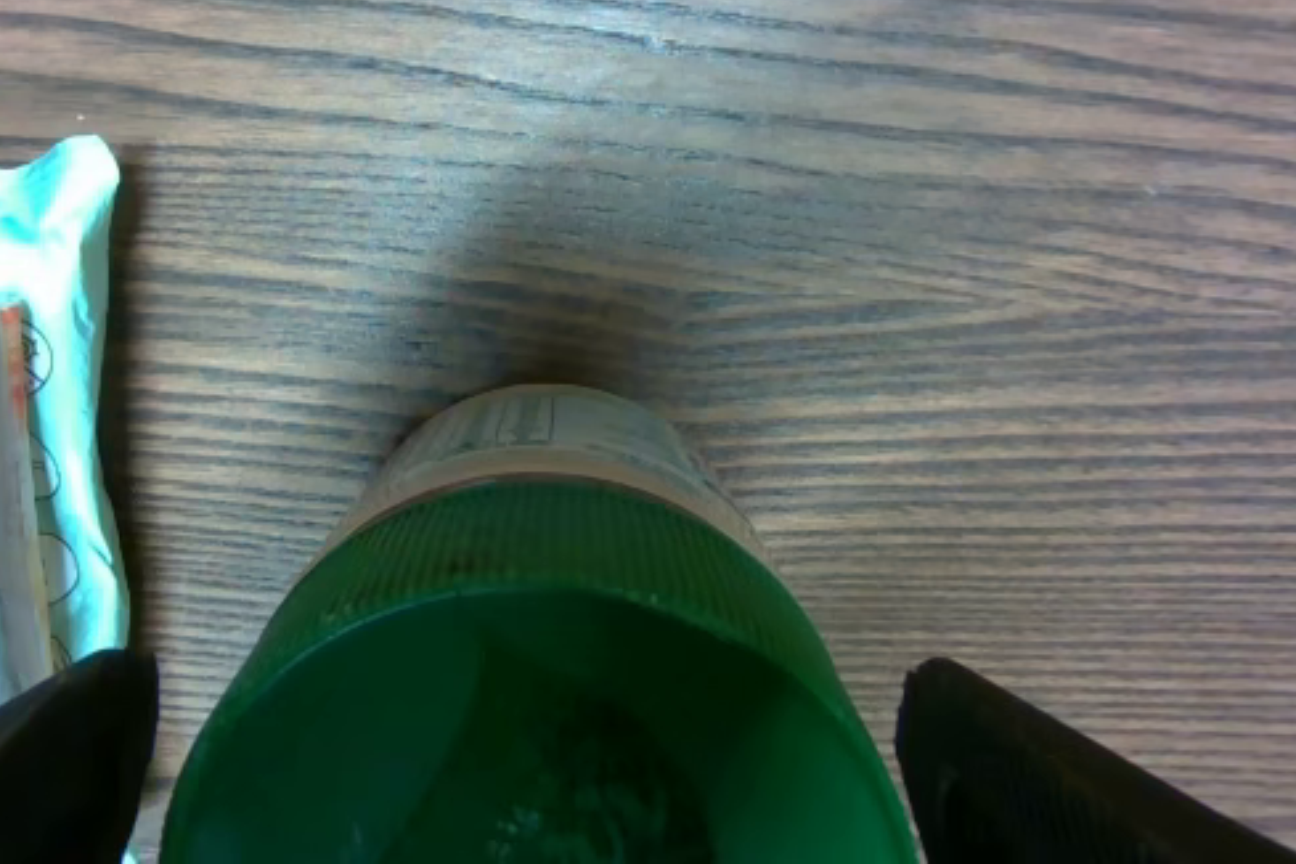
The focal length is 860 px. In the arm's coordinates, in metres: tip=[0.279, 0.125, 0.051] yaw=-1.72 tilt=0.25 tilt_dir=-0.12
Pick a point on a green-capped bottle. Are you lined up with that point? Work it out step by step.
Green-capped bottle: at (539, 679)
Where the gripper would land: (528, 698)
Offset right in the picture ≈ 0.001 m
Offset up in the picture ≈ 0.013 m
Picture right, in the arm's axes = (cos(yaw), sin(yaw)) = (cos(-1.72), sin(-1.72)) = (-0.149, -0.989)
Picture up, in the arm's axes = (-sin(yaw), cos(yaw)) = (0.989, -0.149)
Move = offset right × picture right + offset up × picture up = 0.001 × (-0.149, -0.989) + 0.013 × (0.989, -0.149) = (0.013, -0.003) m
Goal = tip + move = (0.279, 0.125) + (0.013, -0.003) = (0.292, 0.122) m
Distance to move = √(0.013² + (-0.003)²) = 0.013 m
Lined up (within 0.02 m)? 0.013 < 0.02, so yes
